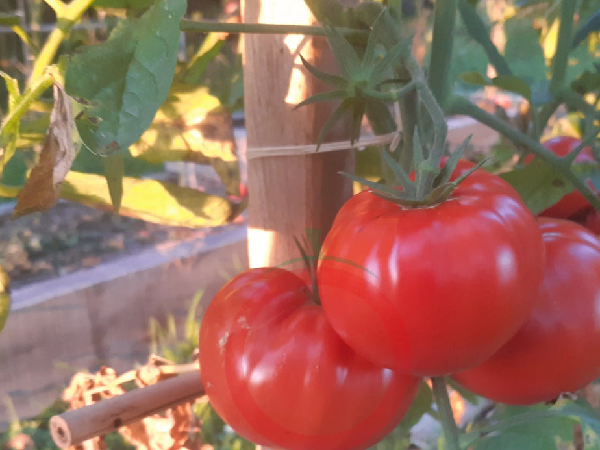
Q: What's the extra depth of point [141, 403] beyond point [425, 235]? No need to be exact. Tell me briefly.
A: Looks like 16 cm.
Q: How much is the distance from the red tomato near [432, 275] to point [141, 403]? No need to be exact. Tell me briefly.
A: Somewhere around 23 cm.
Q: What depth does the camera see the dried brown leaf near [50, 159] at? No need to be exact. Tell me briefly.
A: It's about 35 cm away.
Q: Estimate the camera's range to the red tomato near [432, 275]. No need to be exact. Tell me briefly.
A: I'd say 39 cm.
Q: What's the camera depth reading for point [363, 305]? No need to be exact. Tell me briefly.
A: Approximately 40 cm.
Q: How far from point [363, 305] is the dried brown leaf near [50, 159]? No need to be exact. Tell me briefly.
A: Close to 14 cm.
